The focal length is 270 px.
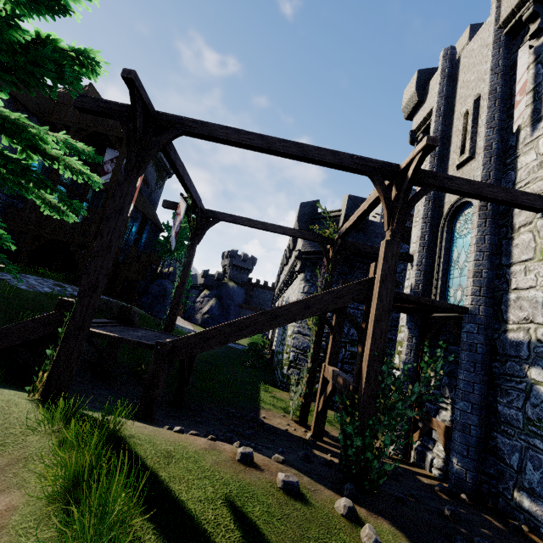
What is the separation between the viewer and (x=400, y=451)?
359 inches

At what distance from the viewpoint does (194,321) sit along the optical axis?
52875mm

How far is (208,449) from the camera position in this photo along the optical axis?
4.42 metres

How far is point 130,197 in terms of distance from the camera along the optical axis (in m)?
6.09

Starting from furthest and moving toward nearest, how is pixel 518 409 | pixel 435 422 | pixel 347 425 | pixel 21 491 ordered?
1. pixel 435 422
2. pixel 518 409
3. pixel 347 425
4. pixel 21 491

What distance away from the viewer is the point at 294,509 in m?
3.73

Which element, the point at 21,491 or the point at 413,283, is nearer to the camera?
the point at 21,491

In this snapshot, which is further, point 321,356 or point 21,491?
point 321,356

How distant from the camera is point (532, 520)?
5246 millimetres

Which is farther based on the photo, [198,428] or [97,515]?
[198,428]

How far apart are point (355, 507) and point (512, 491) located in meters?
4.21

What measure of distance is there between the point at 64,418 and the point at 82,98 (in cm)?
683

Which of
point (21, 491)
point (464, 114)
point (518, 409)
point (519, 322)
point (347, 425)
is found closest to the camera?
point (21, 491)

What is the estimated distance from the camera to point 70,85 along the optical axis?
3381 mm

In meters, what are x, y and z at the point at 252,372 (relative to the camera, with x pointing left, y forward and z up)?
(1.35, 19.14, -7.09)

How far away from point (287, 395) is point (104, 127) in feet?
70.5

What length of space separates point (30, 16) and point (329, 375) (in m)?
9.93

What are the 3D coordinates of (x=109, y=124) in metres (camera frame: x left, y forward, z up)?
(11.50, 19.22, 10.42)

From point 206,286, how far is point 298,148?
5556 cm

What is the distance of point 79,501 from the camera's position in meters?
3.01

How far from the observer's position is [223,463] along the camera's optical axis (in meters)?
4.10

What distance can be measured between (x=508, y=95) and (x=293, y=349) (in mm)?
14167

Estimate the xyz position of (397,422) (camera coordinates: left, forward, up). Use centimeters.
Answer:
(-249, 536, -299)
